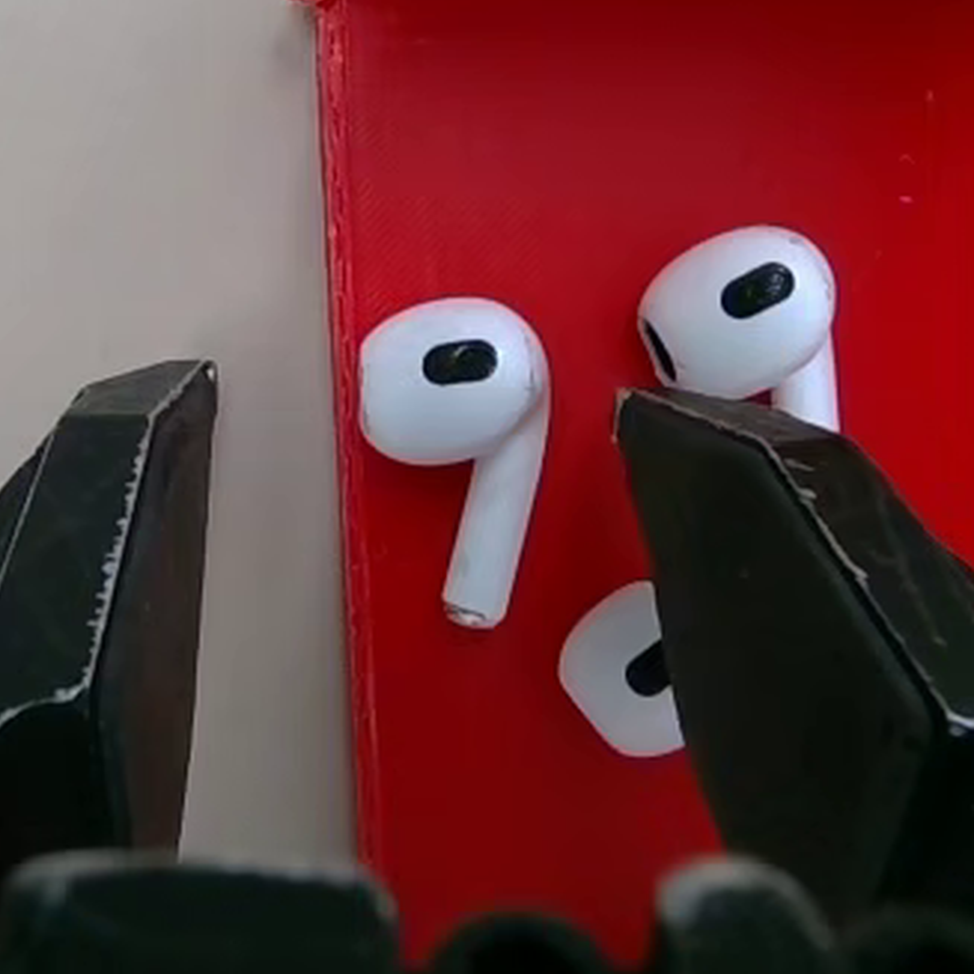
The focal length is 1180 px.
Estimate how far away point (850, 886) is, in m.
0.07
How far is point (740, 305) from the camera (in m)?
0.10
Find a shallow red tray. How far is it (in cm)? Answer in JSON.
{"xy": [963, 55], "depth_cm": 11.7}
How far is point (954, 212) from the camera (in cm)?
11.7
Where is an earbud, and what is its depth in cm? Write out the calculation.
Location: (740, 311)
Edge pixels: (641, 327), (829, 327)
Size in the image = 829 - 641 = 188 px
Actual size ≈ 1.6 cm
Depth = focal length · actual size / size in the image = 1180 · 1.6 / 188 = 10.0 cm
